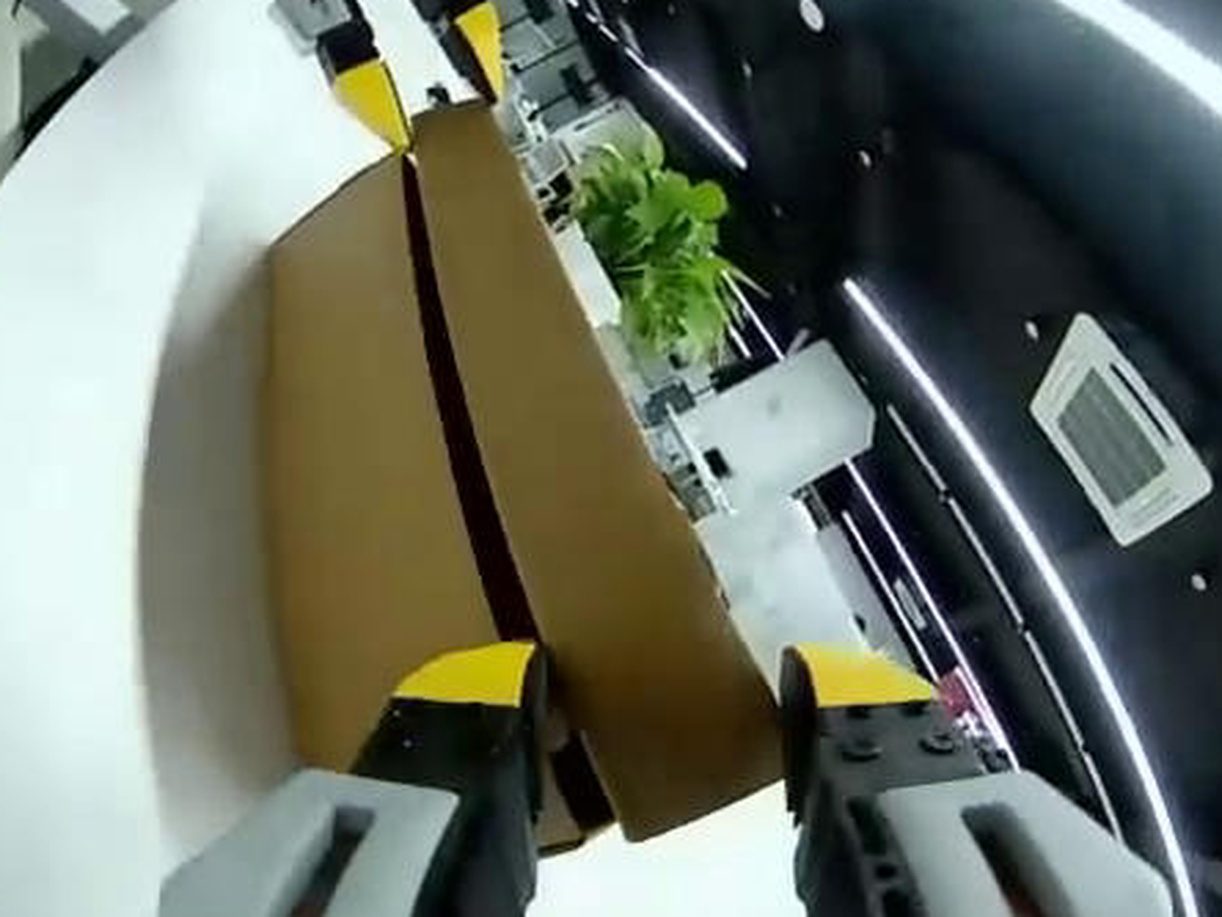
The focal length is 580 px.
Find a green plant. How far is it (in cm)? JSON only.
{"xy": [645, 218], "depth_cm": 77.2}
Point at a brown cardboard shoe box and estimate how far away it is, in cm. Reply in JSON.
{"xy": [469, 494], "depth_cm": 15.2}
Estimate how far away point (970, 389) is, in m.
3.36
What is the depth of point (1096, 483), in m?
2.17
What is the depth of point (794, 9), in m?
2.95
